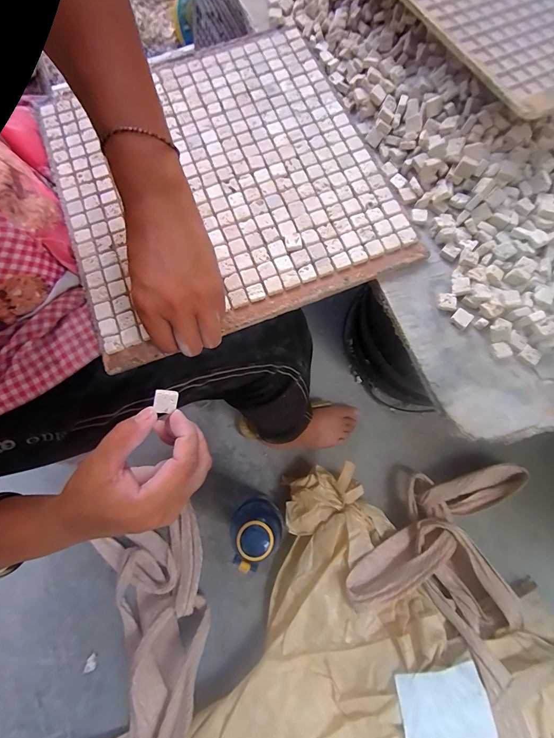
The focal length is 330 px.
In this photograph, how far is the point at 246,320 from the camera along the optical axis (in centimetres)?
31.1

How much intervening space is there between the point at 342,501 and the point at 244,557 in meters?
0.26

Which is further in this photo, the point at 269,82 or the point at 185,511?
the point at 185,511

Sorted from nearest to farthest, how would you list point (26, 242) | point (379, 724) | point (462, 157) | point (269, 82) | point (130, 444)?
1. point (130, 444)
2. point (26, 242)
3. point (462, 157)
4. point (269, 82)
5. point (379, 724)

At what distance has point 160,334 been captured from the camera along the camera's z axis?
0.26 metres

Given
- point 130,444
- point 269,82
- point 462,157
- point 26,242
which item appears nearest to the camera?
point 130,444

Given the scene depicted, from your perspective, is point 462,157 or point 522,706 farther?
point 522,706

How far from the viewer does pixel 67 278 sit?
0.33 m

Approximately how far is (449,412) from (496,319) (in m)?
0.10

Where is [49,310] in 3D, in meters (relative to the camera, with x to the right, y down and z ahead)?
(-0.203, -0.052, 0.297)

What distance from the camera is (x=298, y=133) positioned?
363 millimetres

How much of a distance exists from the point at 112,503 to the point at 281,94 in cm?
44.1

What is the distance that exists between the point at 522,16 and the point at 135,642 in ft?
3.29

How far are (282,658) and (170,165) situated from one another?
2.482ft

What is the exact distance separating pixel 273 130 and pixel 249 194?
3.37 inches

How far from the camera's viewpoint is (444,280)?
0.33 metres

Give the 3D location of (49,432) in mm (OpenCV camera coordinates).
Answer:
(-209, 59, 305)

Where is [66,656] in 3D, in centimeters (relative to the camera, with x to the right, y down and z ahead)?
(-40.1, 54.9, 63.1)

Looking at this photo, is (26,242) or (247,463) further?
(247,463)

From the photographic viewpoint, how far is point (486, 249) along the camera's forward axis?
1.064ft

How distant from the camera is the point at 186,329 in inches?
10.11

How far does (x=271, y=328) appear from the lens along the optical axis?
0.34 meters

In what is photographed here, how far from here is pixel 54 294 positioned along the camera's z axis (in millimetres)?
313
